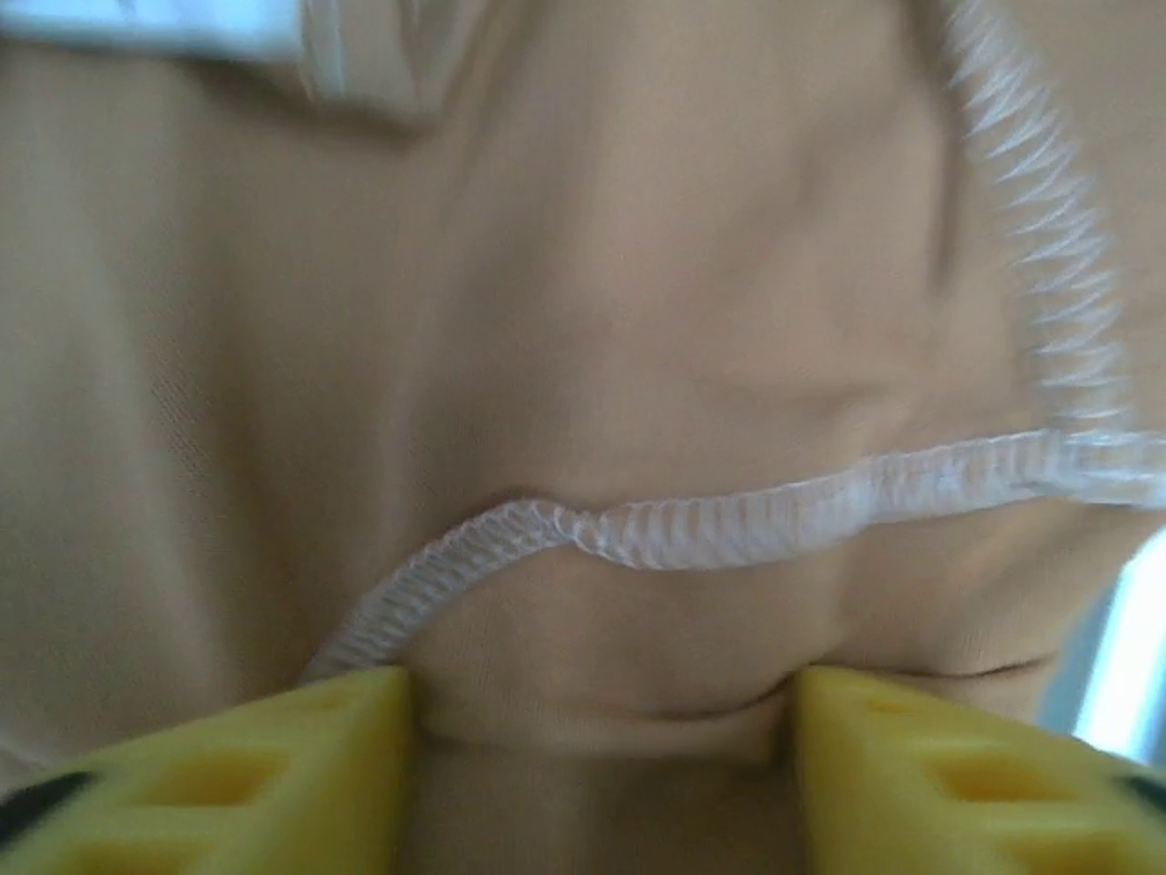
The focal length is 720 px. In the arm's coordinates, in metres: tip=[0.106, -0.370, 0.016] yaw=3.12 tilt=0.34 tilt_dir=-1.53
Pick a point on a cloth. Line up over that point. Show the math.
Cloth: pixel (685, 254)
Where the gripper would land: (602, 707)
Error right in the picture ≈ 0.010 m
Error up in the picture ≈ 0.058 m
Picture right, in the arm's axes = (cos(yaw), sin(yaw)) = (cos(3.12), sin(3.12)) = (-1.000, 0.022)
Picture up, in the arm's axes = (-sin(yaw), cos(yaw)) = (-0.022, -1.000)
Move = error right × picture right + error up × picture up = 0.010 × (-1.000, 0.022) + 0.058 × (-0.022, -1.000) = (-0.011, -0.058) m
Target = tip + move = (0.106, -0.370) + (-0.011, -0.058) = (0.095, -0.428) m
Distance to move = √((-0.011)² + (-0.058)²) = 0.059 m
Lined up before moving (within 0.02 m)? 0.059 ≥ 0.02, so no
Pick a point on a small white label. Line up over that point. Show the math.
Small white label: pixel (221, 28)
Where the gripper would land: (602, 707)
Error right in the picture ≈ -0.045 m
Error up in the picture ≈ 0.084 m
Picture right, in the arm's axes = (cos(yaw), sin(yaw)) = (cos(3.12), sin(3.12)) = (-1.000, 0.022)
Picture up, in the arm's axes = (-sin(yaw), cos(yaw)) = (-0.022, -1.000)
Move = error right × picture right + error up × picture up = -0.045 × (-1.000, 0.022) + 0.084 × (-0.022, -1.000) = (0.043, -0.085) m
Target = tip + move = (0.106, -0.370) + (0.043, -0.085) = (0.149, -0.455) m
Distance to move = √(0.043² + (-0.085)²) = 0.095 m
Lined up before moving (within 0.02 m)? 0.095 ≥ 0.02, so no
